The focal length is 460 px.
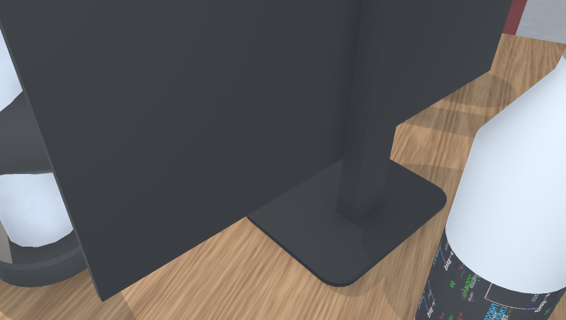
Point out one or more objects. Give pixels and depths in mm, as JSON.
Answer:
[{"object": "monitor", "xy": [241, 120], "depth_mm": 369}]

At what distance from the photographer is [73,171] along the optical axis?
28.6 centimetres

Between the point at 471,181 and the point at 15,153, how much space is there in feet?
1.18

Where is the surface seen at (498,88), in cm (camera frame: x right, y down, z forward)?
(39.1, -13.0, 83.5)

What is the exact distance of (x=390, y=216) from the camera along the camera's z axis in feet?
1.82

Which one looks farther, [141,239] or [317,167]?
[317,167]

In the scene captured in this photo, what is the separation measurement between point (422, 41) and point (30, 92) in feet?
1.32

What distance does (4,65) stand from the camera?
1.205 ft

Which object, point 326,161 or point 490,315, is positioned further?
point 326,161

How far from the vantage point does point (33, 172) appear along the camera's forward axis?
0.42 metres

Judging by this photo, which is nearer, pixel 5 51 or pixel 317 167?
pixel 5 51

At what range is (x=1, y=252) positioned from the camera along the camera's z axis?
1.526 feet

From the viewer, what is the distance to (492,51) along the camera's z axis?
0.66 metres

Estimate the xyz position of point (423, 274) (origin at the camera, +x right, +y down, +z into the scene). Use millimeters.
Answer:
(152, 124, 498)

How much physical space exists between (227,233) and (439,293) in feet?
0.87

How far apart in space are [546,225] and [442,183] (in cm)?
36.7

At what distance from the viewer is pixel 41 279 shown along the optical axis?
1.525 ft

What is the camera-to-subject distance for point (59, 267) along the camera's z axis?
0.47 meters
